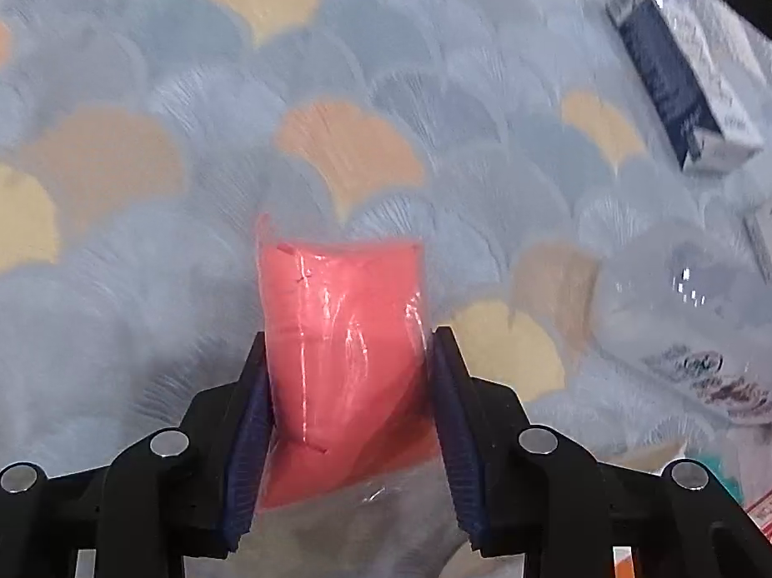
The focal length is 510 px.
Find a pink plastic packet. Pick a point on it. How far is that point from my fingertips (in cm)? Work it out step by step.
Where the fingertips would meet: at (356, 354), depth ~ 13.1 cm
Pink plastic packet: at (341, 327), depth ~ 10.6 cm
Forward = object depth - fingertip depth = 10.6 - 13.1 = -2.5 cm
Right of the fingertips ~ -0.3 cm
Down from the fingertips ~ -1.2 cm
Straight-line distance = sqrt(forward**2 + right**2 + down**2) = sqrt((-2.5)**2 + (-0.3)**2 + (-1.2)**2) = 2.8 cm
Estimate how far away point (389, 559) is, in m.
0.13
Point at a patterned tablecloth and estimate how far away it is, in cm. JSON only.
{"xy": [157, 102], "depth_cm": 16.9}
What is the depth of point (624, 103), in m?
0.26
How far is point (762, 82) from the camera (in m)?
0.36
